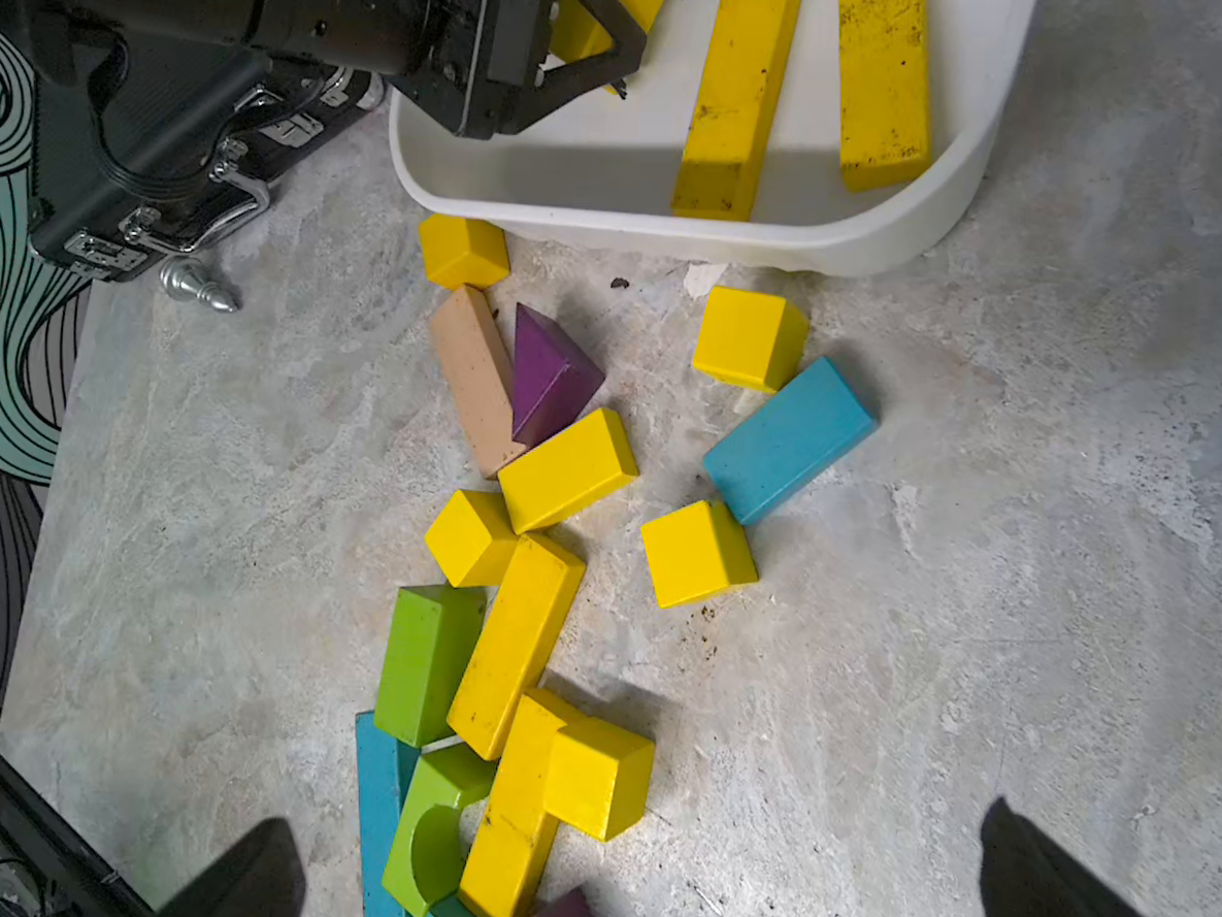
For a 0.9 inches opening, is the yellow cube near (754, 328) narrow enough? Yes or no?

No.

How far is the bright yellow wooden block near (726, 143) from where the picture was taken? A rough figure will do.

11 inches.

